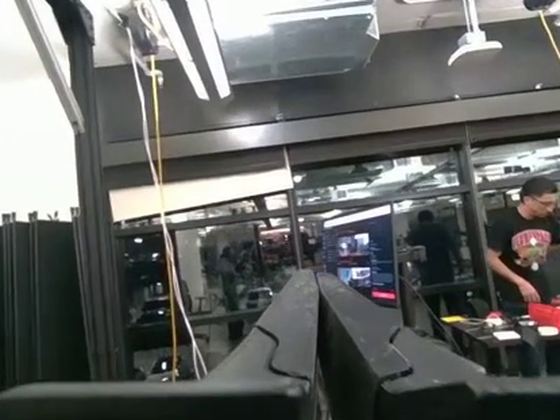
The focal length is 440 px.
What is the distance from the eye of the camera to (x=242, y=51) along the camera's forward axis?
308.9 cm

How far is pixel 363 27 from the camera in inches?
115.50

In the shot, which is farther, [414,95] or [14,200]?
[414,95]

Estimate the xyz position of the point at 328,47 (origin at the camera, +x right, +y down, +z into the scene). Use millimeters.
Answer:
(351, -1168, 3156)

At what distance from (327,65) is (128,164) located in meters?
1.816

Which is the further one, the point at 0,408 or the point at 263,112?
the point at 263,112

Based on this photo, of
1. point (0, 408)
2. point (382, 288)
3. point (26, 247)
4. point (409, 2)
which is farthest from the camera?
point (409, 2)

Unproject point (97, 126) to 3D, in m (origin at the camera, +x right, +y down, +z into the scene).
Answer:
(-0.335, -0.154, 0.804)

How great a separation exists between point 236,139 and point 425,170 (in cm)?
161.6

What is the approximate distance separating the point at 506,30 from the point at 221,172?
265.2 centimetres

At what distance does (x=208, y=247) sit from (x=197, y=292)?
15.47 inches

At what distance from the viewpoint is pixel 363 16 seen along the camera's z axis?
2.800 metres

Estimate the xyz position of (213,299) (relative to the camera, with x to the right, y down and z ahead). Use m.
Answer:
(-0.565, 0.763, 3.752)

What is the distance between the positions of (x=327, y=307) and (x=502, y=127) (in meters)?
4.056

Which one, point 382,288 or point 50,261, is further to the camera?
point 50,261

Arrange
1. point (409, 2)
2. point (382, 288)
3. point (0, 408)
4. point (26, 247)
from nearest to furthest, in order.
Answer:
point (0, 408), point (382, 288), point (26, 247), point (409, 2)

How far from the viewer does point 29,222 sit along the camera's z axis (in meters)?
2.860

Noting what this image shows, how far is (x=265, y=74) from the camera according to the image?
136.49 inches

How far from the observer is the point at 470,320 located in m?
2.701

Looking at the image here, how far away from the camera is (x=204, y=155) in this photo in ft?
12.012

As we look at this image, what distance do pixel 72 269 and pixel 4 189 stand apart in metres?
0.684

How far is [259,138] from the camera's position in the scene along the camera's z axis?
11.855 ft

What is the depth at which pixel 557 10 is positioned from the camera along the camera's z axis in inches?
140.89
